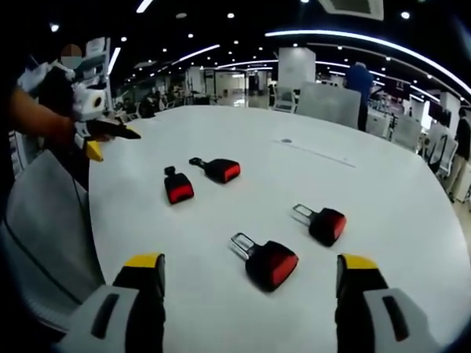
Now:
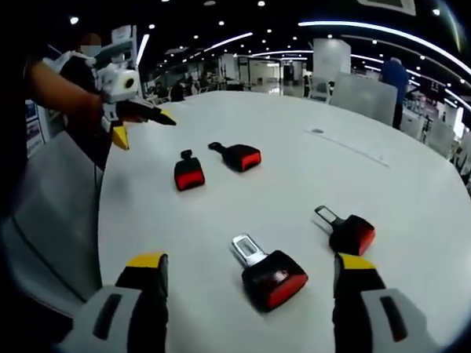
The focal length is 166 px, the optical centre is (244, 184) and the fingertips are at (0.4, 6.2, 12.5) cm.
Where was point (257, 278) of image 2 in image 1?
[259, 264]
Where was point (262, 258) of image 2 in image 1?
[258, 249]
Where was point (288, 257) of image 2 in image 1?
[281, 245]
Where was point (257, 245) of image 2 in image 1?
[252, 241]
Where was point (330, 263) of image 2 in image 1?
[311, 247]
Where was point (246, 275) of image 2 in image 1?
[248, 265]
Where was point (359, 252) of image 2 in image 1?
[334, 237]
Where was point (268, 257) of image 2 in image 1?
[263, 248]
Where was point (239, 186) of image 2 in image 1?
[223, 195]
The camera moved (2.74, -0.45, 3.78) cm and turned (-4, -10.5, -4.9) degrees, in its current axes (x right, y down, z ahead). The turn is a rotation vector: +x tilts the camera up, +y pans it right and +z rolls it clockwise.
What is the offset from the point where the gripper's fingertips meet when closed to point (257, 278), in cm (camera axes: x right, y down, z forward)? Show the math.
Match in image 1: (259, 264)
Lens distortion: large, but it mostly cancels out here
Without the rotation = (259, 264) rotated by (4, 10.5, 4.9) degrees = (283, 255)
Disparity in x = 283 - 257 = 26 px
Pixels from centre = 283 - 244 = 39 px
Depth = (focal length * move right - pixels from centre * move ahead) / disparity = (166 * 2.74 - 39 * 3.78) / 26 = (454.84 - 147.42) / 26 = 307.42 / 26 = 11.8 cm
Right of the camera ≈ 1.1 cm
Down from the camera ≈ 7.6 cm
Offset = (right, down, depth) - fingertips = (1.1, 7.6, 11.8) - (0.4, 6.2, 12.5) = (0.7, 1.4, -0.7) cm
Is that point where the fingertips would close? maybe
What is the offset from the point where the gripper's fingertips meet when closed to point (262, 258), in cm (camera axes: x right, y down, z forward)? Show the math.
Match in image 1: (258, 249)
Lens distortion: small
Without the rotation = (258, 249) rotated by (4, 10.5, 4.9) degrees = (283, 240)
Disparity in x = 283 - 262 = 21 px
Pixels from centre = 283 - 244 = 39 px
Depth = (focal length * move right - pixels from centre * move ahead) / disparity = (166 * 2.74 - 39 * 3.78) / 21 = (454.84 - 147.42) / 21 = 307.42 / 21 = 14.6 cm
Right of the camera ≈ 1.7 cm
Down from the camera ≈ 7.1 cm
Offset = (right, down, depth) - fingertips = (1.7, 7.1, 14.6) - (0.4, 6.2, 12.5) = (1.3, 0.9, 2.1) cm
Is that point where the fingertips would close? no
